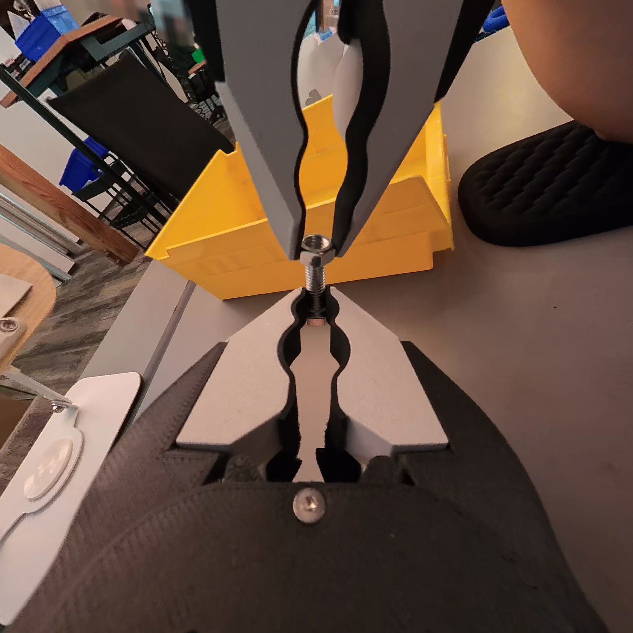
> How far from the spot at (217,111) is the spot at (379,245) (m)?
5.259 m
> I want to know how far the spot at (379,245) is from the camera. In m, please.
0.226 m
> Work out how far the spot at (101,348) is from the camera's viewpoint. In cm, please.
44.4 cm
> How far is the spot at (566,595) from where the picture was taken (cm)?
4.3 cm
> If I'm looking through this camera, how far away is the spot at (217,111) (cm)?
417.5 cm
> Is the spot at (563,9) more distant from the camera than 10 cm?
yep
